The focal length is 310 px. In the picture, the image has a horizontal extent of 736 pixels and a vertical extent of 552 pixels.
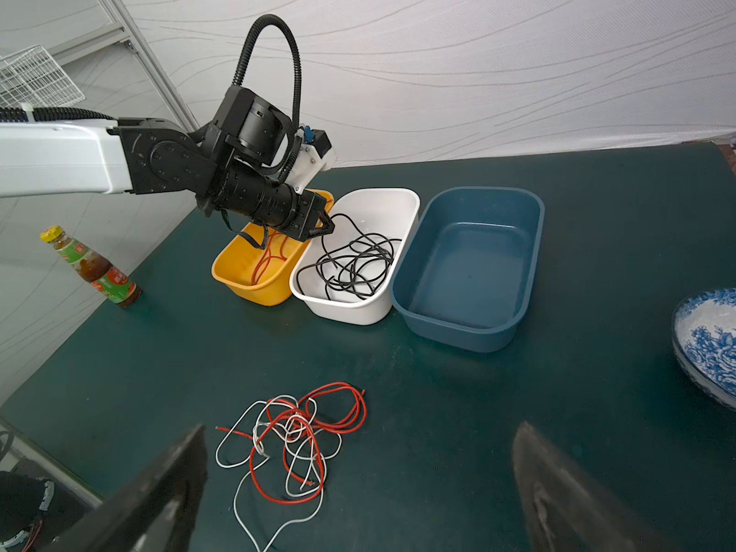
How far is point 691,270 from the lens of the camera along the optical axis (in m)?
0.38

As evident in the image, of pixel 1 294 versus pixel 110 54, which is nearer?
pixel 1 294

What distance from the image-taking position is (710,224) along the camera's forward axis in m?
0.41

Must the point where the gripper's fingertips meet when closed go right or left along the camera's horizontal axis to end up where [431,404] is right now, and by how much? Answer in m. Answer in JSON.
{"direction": "right", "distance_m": 0.077}

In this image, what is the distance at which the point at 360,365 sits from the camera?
0.42 m

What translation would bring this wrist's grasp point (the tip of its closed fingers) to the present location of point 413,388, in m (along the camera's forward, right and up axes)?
(0.288, 0.058, -0.081)

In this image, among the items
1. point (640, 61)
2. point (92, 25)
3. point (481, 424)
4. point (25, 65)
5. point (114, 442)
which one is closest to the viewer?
point (481, 424)

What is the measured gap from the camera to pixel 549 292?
16.33 inches

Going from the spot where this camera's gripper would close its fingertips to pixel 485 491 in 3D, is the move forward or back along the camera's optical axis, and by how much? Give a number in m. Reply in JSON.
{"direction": "forward", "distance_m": 0.208}

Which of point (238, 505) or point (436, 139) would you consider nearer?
point (238, 505)

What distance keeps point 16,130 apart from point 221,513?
15.54 inches

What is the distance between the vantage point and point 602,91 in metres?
0.53

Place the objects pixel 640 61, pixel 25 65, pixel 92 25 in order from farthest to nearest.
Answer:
pixel 92 25
pixel 25 65
pixel 640 61

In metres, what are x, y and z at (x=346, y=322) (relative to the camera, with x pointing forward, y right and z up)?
(0.463, -0.031, -0.064)

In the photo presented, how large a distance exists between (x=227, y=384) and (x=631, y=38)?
78.1 centimetres

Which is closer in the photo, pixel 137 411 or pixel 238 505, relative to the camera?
pixel 238 505

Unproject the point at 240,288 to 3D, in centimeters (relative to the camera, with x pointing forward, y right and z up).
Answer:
(49.6, -20.5, -1.8)

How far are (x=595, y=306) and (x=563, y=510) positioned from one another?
0.39 metres

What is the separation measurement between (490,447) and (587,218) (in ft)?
1.16

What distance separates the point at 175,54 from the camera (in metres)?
0.74

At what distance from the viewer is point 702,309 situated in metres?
0.31

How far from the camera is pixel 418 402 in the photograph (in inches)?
14.64

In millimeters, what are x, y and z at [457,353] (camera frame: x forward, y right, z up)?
(397, 113, -91)

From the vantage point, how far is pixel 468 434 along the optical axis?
0.34 metres

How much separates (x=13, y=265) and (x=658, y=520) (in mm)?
1008

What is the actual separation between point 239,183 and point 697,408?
50.6cm

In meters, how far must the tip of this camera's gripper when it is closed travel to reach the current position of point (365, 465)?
0.29
